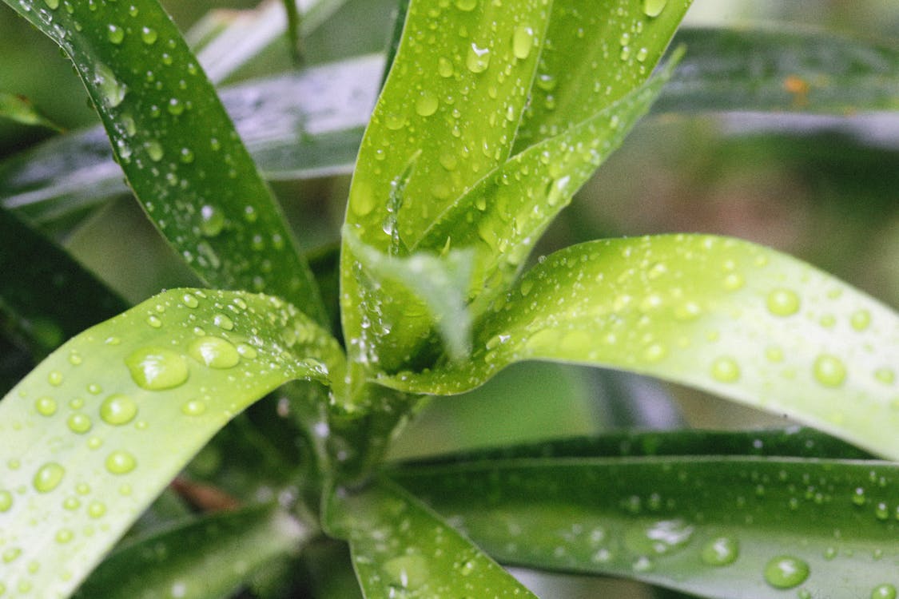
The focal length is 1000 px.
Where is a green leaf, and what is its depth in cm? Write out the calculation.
Position in the image: (669, 445)
Opposite edges: (410, 462), (863, 452)
Span in pixels = √((863 - 410)² + (462 - 452)²) = 453 px
Real span ≈ 5.4 cm
Distance from the camera = focal length × real span / span in pixels = 1000 × 5.4 / 453 = 11.9 cm
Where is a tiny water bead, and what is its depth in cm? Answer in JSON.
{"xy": [157, 368], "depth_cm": 7.9}
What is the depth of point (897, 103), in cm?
13.3
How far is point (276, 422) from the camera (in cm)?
12.7
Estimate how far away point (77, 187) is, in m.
0.130
